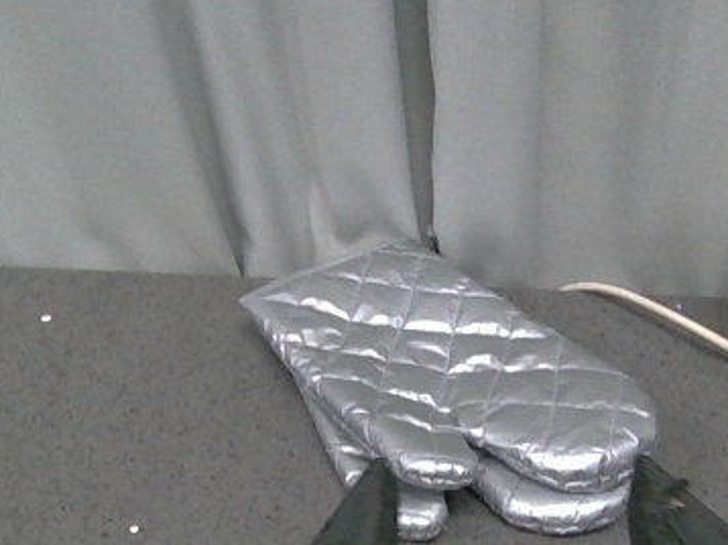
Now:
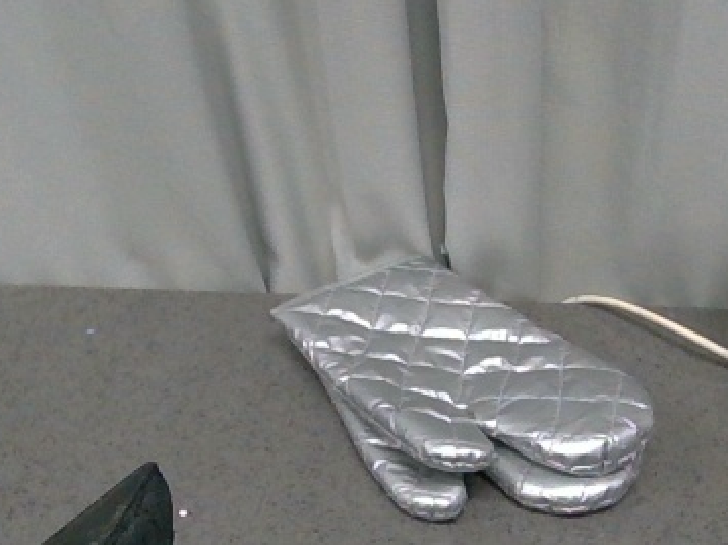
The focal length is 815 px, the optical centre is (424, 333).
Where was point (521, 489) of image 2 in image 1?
[509, 505]
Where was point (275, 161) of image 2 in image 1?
[247, 134]
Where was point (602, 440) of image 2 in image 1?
[600, 454]
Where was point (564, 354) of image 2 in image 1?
[559, 353]
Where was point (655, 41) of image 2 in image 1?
[667, 4]
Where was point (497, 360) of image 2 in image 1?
[485, 358]
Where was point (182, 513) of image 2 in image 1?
[132, 529]
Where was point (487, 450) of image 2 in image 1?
[470, 465]
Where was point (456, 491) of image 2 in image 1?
[436, 508]
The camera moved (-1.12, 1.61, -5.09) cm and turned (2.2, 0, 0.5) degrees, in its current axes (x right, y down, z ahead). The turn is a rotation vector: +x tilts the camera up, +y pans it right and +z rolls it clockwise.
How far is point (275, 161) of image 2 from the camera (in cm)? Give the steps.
Same point in image 1: (247, 134)
Lens distortion: small
Without the rotation = (247, 134) rotated by (-2.2, 0, -0.5) degrees = (247, 168)
Parallax in x = 247 − 275 = -28 px
Pixels from centre = 247 − 424 = -177 px
Depth = (focal length × move right − pixels from centre × move ahead) / parallax = (815 × (-1.12) − (-177) × (-5.09)) / (-28) = (-912.8 − 900.93) / (-28) = -1813.73 / (-28) = 64.8 cm
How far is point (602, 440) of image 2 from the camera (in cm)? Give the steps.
Same point in image 1: (600, 454)
Lens distortion: small
Without the rotation = (600, 454) rotated by (-2.2, 0, -0.5) degrees = (602, 485)
Parallax in y = 485 − 440 = 45 px
Pixels from centre = 485 − 333 = 152 px
Depth = (focal length × move down − pixels from centre × move ahead) / parallax = (815 × 1.61 − 152 × (-5.09)) / 45 = (1312.15 − (-773.68)) / 45 = 2085.83 / 45 = 46.4 cm
